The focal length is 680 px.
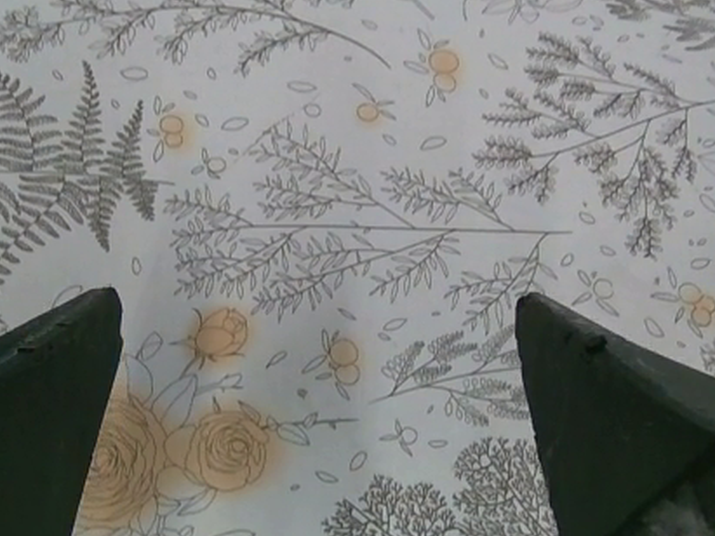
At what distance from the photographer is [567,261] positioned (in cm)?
27.2

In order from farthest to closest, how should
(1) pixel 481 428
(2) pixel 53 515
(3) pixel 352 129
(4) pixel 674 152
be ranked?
(4) pixel 674 152
(3) pixel 352 129
(1) pixel 481 428
(2) pixel 53 515

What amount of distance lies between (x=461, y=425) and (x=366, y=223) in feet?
0.27

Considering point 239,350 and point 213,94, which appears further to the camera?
point 213,94

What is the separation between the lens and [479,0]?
0.974 feet

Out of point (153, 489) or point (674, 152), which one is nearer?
point (153, 489)

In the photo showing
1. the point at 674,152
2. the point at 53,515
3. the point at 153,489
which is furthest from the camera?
the point at 674,152

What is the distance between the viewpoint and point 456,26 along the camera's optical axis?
29.2cm

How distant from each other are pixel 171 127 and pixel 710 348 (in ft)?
0.75

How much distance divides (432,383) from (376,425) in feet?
0.08

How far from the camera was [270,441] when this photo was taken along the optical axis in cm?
23.6

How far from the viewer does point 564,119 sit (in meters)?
0.29

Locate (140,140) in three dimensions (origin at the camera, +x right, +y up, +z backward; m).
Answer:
(-0.084, 0.049, -0.255)

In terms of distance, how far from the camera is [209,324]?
0.24 m

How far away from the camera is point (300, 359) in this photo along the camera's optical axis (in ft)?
0.80

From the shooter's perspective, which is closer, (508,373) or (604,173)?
(508,373)

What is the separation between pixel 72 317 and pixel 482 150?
0.642ft

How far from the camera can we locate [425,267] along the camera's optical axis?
0.857 ft

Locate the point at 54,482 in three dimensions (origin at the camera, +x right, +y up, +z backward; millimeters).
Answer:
(-52, -37, -115)

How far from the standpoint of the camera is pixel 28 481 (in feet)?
0.34

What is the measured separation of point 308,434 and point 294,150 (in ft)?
0.35

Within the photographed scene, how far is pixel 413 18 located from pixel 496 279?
119mm

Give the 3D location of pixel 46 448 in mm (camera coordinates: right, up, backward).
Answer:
(-51, -30, -111)
